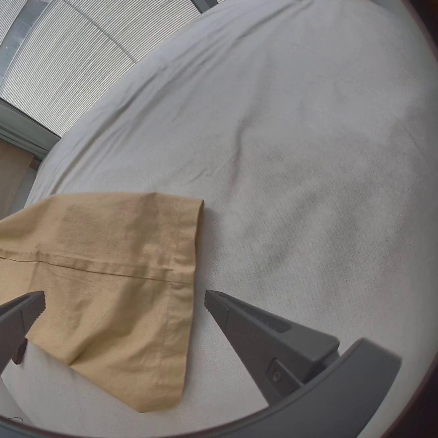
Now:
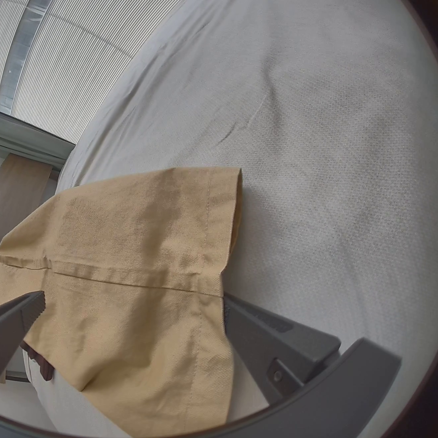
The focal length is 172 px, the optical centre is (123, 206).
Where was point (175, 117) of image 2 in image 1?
[160, 147]
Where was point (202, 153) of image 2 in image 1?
[175, 187]
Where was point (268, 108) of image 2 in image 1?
[231, 165]
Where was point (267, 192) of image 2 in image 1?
[214, 228]
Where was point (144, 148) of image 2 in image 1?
[129, 166]
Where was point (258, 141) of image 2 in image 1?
[216, 189]
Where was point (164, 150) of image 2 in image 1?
[146, 174]
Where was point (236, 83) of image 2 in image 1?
[214, 133]
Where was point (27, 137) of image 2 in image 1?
[14, 122]
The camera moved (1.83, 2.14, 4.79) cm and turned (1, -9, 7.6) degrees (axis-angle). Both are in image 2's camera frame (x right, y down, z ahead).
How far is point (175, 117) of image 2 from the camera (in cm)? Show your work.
Same point in image 1: (160, 147)
Lens distortion: too large to triangulate
Depth ≈ 22.7 cm
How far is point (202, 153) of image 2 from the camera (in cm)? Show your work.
Same point in image 1: (175, 187)
Lens distortion: too large to triangulate
Depth ≈ 16.6 cm
